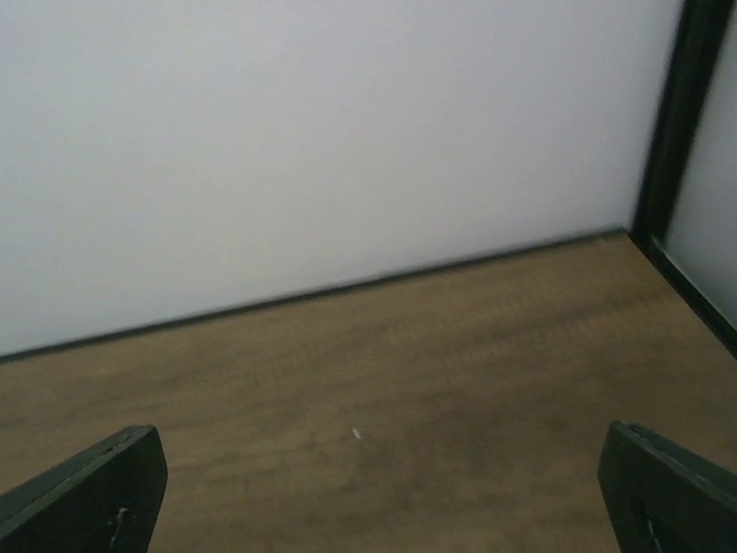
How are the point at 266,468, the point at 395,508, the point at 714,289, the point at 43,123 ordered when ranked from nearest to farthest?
the point at 395,508 → the point at 266,468 → the point at 43,123 → the point at 714,289

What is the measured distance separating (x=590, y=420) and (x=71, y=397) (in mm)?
467

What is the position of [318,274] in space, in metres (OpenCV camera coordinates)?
(-0.055, -0.002, 0.524)

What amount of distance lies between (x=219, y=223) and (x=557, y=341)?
1.093 ft

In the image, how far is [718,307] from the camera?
436 millimetres

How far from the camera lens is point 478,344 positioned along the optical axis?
0.418 metres

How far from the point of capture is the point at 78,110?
1.266ft

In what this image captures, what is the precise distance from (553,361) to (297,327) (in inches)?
9.48

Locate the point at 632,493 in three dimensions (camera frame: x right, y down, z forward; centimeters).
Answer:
(4.7, 3.9, 8.3)

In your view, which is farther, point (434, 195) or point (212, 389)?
point (434, 195)

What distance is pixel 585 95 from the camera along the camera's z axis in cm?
42.5

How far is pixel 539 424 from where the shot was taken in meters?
0.351

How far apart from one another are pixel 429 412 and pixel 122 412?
28.1 cm

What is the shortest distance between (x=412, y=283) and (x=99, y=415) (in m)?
0.323

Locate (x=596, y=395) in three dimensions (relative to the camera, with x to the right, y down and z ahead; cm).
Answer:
(17.5, 9.1, 35.9)

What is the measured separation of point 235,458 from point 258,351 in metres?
0.111

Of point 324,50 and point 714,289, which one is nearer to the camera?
point 324,50

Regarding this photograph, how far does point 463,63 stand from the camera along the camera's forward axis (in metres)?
0.396

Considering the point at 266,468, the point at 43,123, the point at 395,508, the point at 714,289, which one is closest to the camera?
the point at 395,508

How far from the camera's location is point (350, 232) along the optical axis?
493mm

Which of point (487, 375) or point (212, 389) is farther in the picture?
point (212, 389)

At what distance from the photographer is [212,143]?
416mm

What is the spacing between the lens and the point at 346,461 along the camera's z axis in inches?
14.09
